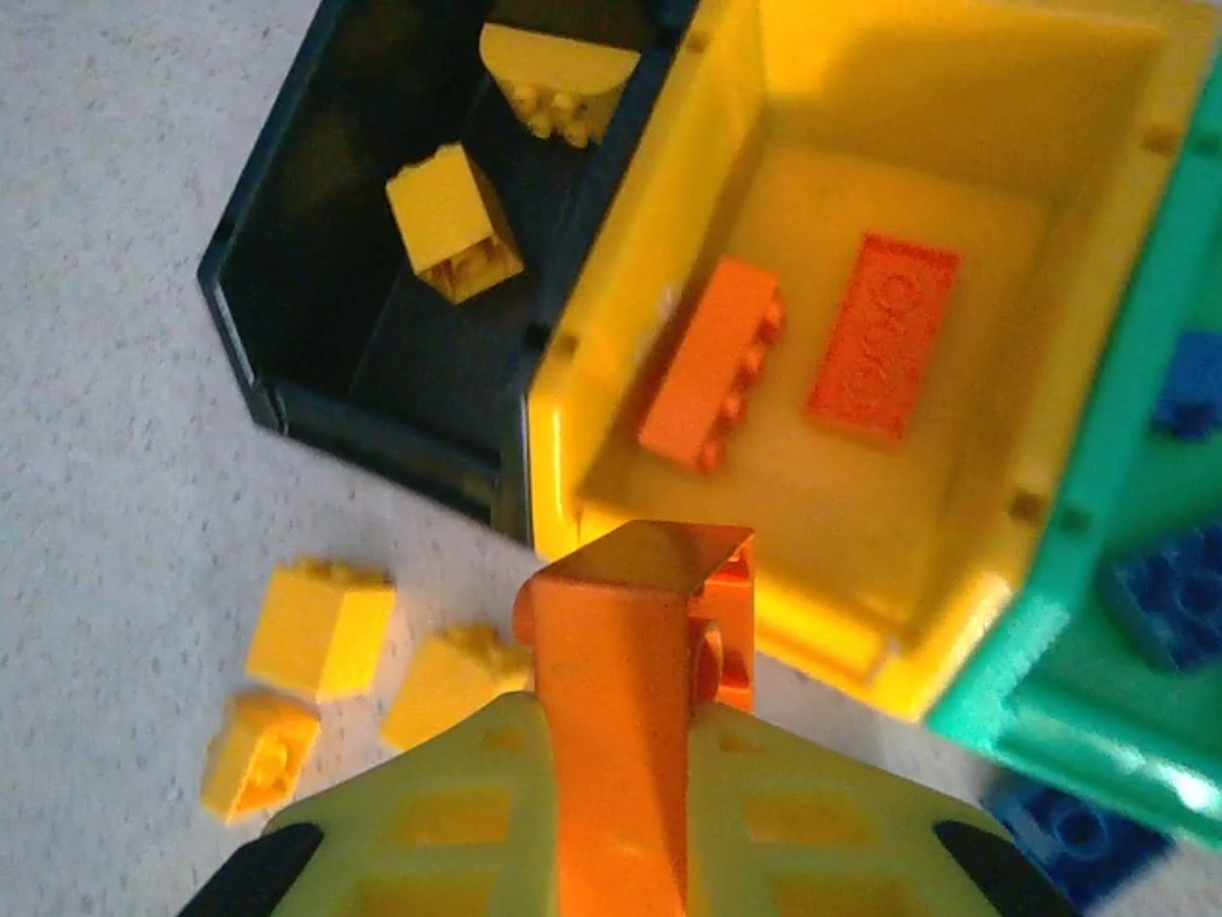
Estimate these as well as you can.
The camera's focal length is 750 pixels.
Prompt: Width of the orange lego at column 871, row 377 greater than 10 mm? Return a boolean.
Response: true

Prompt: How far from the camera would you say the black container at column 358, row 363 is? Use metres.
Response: 0.296 m

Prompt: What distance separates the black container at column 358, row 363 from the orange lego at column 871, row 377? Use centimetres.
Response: 19.3 cm

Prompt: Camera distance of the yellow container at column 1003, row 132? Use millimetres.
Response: 215 mm

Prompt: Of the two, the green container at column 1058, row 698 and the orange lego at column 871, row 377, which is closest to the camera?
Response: the green container

